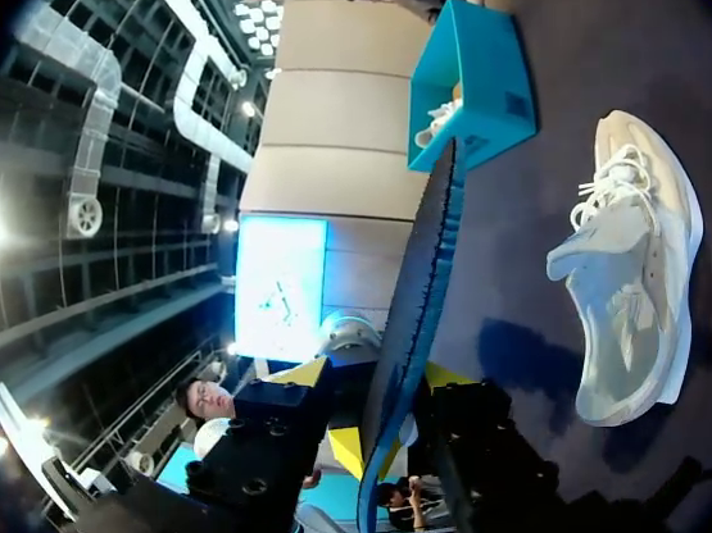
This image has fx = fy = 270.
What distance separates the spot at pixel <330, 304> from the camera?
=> The spot at pixel <330, 304> sits about 2.09 meters away.
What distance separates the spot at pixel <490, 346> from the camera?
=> The spot at pixel <490, 346> sits about 0.47 meters away.
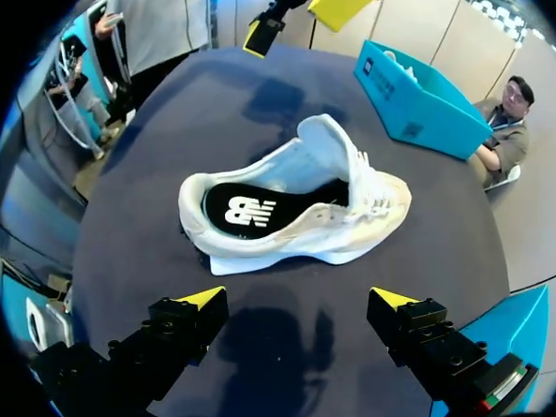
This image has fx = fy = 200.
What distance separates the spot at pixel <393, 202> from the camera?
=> The spot at pixel <393, 202> sits about 0.21 meters away.
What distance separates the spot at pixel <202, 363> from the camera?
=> The spot at pixel <202, 363> sits about 0.17 meters away.
